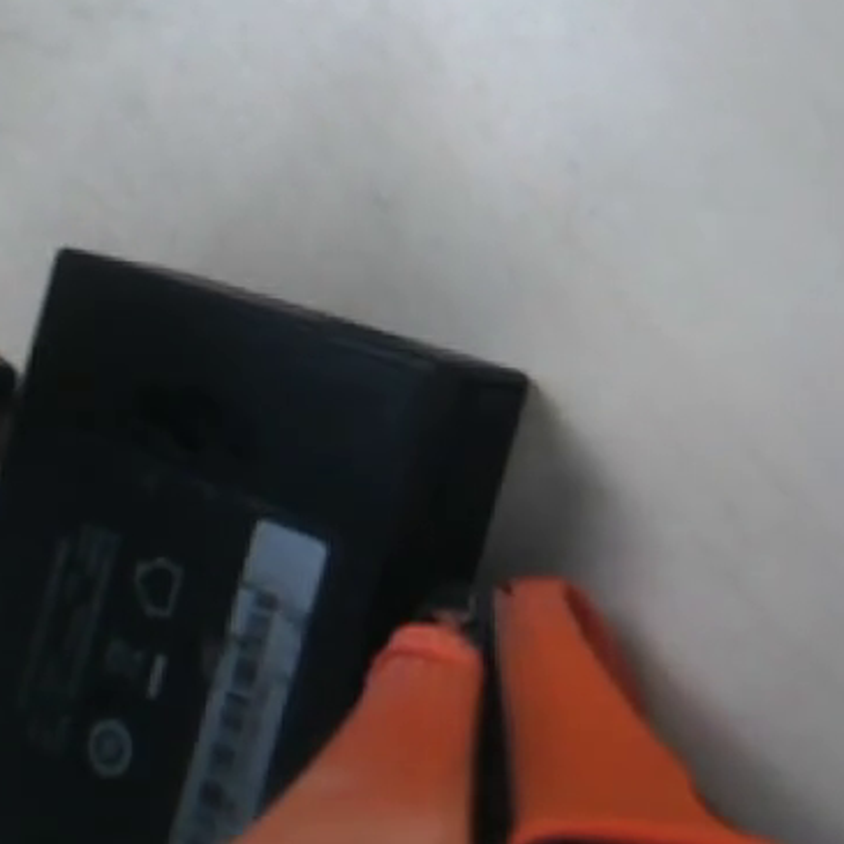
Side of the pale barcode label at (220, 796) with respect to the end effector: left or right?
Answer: left
